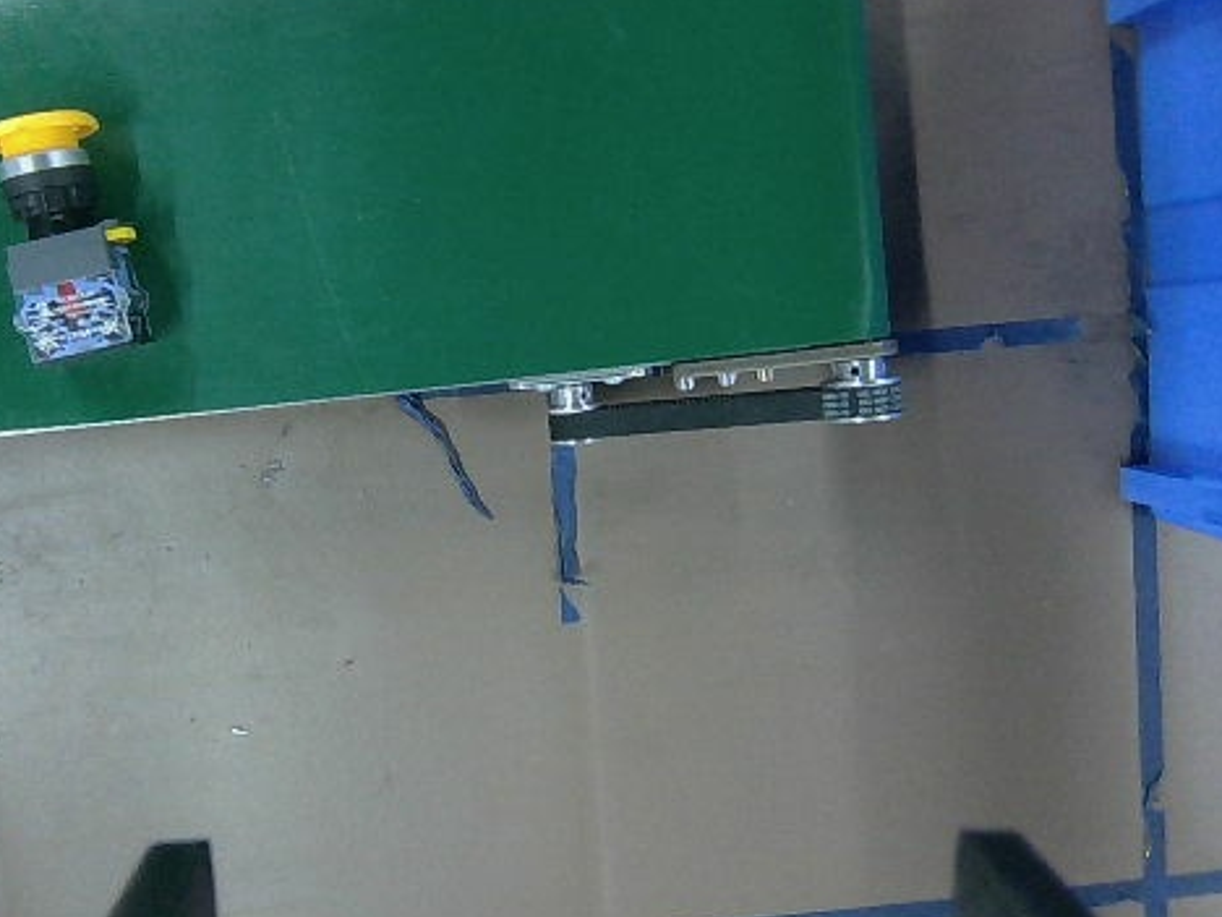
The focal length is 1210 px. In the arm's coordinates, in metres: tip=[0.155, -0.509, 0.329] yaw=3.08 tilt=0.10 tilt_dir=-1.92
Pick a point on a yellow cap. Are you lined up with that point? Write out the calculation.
Yellow cap: pixel (40, 131)
Where the gripper would land: (497, 559)
Gap right in the picture ≈ -0.149 m
Gap up in the picture ≈ 0.154 m
Picture right, in the arm's axes = (cos(yaw), sin(yaw)) = (cos(3.08), sin(3.08)) = (-0.998, 0.062)
Picture up, in the arm's axes = (-sin(yaw), cos(yaw)) = (-0.062, -0.998)
Move = gap right * picture right + gap up * picture up = -0.149 * (-0.998, 0.062) + 0.154 * (-0.062, -0.998) = (0.139, -0.163) m
Target = tip + move = (0.155, -0.509) + (0.139, -0.163) = (0.294, -0.672) m
Distance to move = sqrt(0.139^2 + (-0.163)^2) = 0.214 m
Lined up (within 0.02 m)? 0.214 >= 0.02, so no
